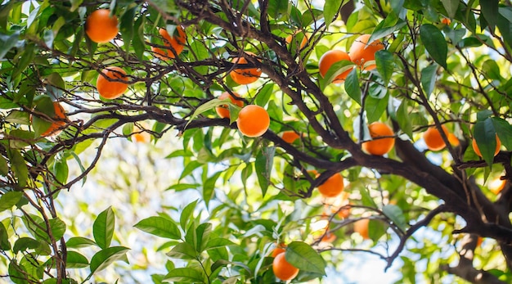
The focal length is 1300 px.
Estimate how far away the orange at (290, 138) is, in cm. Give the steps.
Edge pixels: (280, 137), (300, 137)
Actual size: about 4.5 cm
Apparent size = 300 - 280 = 20 px
Depth = focal length * actual size / apparent size = 1300 * 4.5 / 20 = 292.5 cm
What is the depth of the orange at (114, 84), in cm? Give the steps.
Edge pixels: (112, 66), (112, 99)
Actual size: about 6.3 cm
Apparent size = 99 - 66 = 33 px
Depth = focal length * actual size / apparent size = 1300 * 6.3 / 33 = 248.2 cm
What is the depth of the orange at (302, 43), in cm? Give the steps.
Edge pixels: (285, 40), (308, 38)
Actual size: about 4.9 cm
Apparent size = sqrt((308 - 285)^2 + (40 - 38)^2) = 23 px
Depth = focal length * actual size / apparent size = 1300 * 4.9 / 23 = 277.0 cm
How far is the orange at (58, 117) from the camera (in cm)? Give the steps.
Edge pixels: (59, 102), (46, 136)
Actual size: about 7.1 cm
Apparent size = sqrt((59 - 46)^2 + (136 - 102)^2) = 36 px
Depth = focal length * actual size / apparent size = 1300 * 7.1 / 36 = 256.4 cm
